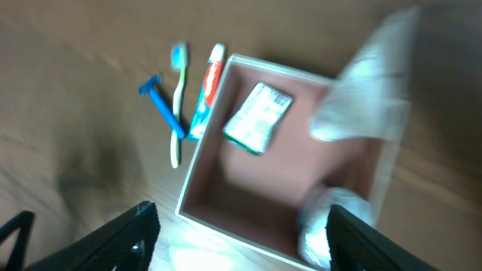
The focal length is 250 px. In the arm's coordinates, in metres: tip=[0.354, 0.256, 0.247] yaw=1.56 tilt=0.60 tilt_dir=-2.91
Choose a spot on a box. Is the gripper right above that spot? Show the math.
Box: pixel (246, 189)
Spot straight below the gripper: (268, 186)
Gap right in the image ≈ -0.031 m
Gap up in the image ≈ -0.004 m
Image right, in the arm's axes = (cos(yaw), sin(yaw)) = (cos(1.56), sin(1.56)) = (0.011, 1.000)
Image up, in the arm's axes = (-sin(yaw), cos(yaw)) = (-1.000, 0.011)
Move = gap right × image right + gap up × image up = -0.031 × (0.011, 1.000) + (-0.004) × (-1.000, 0.011) = (0.004, -0.031) m
Goal = tip + move = (0.354, 0.256) + (0.004, -0.031) = (0.358, 0.225) m
Length of the move = √(0.004² + (-0.031)²) = 0.031 m
Lined up (within 0.02 m)? 0.031 ≥ 0.02, so no
